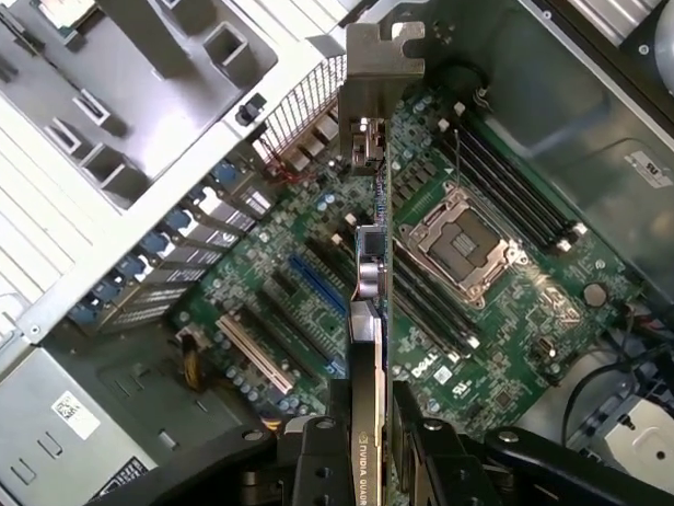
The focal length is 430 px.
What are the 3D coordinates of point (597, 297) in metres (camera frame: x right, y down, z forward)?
(0.229, 0.039, 0.374)

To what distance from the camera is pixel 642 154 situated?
10.61 inches

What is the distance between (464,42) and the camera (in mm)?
326

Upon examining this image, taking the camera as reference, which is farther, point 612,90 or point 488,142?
point 488,142

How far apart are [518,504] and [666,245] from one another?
302 mm

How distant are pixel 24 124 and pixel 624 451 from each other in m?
0.571

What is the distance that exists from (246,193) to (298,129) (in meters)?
0.079

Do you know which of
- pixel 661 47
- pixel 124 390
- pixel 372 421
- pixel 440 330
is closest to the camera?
pixel 372 421

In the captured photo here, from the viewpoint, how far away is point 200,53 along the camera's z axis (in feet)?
1.333

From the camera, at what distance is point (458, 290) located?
0.376 meters

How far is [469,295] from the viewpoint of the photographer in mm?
374

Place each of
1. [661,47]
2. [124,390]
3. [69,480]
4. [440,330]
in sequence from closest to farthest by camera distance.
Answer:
[69,480], [124,390], [440,330], [661,47]

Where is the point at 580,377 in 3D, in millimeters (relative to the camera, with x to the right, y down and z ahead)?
(217, 111, 379)

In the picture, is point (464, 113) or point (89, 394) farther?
point (464, 113)

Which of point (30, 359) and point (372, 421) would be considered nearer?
point (372, 421)

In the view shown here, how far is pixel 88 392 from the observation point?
235 mm

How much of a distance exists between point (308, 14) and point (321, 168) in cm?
15.7

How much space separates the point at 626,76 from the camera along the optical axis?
0.776ft

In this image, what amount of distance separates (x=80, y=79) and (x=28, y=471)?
1.108ft

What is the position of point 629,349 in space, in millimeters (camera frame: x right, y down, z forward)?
(262, 87, 381)

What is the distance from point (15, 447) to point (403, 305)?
11.05 inches

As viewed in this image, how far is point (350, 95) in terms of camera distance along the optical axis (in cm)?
14.9

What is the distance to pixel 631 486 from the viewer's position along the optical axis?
88 mm
